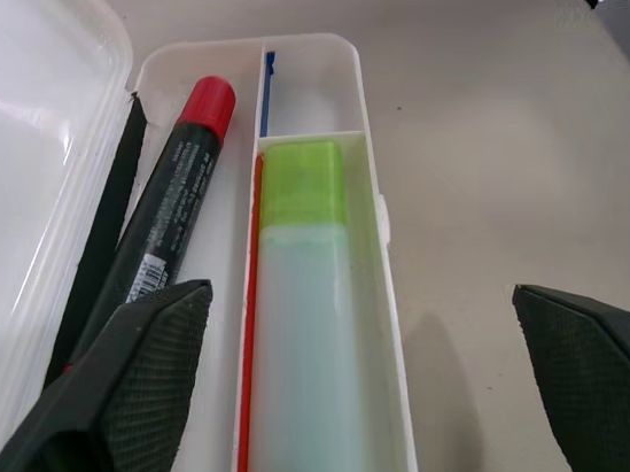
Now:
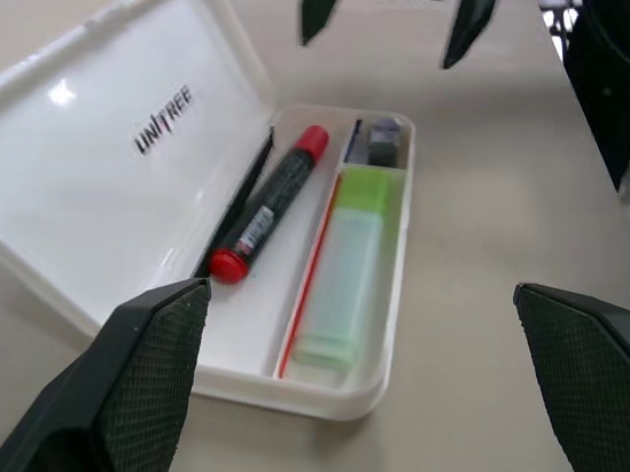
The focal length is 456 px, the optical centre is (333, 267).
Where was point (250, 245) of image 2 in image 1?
hidden
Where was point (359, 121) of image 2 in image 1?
[271, 54]
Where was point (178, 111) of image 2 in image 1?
out of view
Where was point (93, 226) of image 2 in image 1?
out of view
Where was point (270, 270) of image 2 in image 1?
hidden
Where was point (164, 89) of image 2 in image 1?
out of view
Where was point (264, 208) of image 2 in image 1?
[149, 258]
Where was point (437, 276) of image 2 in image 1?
[449, 309]
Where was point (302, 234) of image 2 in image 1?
[221, 276]
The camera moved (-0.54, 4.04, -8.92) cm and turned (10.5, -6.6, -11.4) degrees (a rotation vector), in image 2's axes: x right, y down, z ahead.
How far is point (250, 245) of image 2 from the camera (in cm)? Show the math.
In image 1: hidden, so can't triangulate
Estimated depth ≈ 20.3 cm
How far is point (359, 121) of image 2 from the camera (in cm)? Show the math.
In image 1: (271, 54)
Lens distortion: small
Corrected for the turn = (271, 54) rotated by (-10.5, 6.6, 11.4) degrees = (358, 147)
Disparity in y = 147 − 121 = 26 px
Pixels from centre = 147 − 267 = -120 px
Depth = (focal length × move down − pixels from centre × move ahead) ÷ disparity = (456 × 4.04 − (-120) × (-8.92)) ÷ 26 = (1842.24 − 1070.4) ÷ 26 = 771.84 ÷ 26 = 29.7 cm
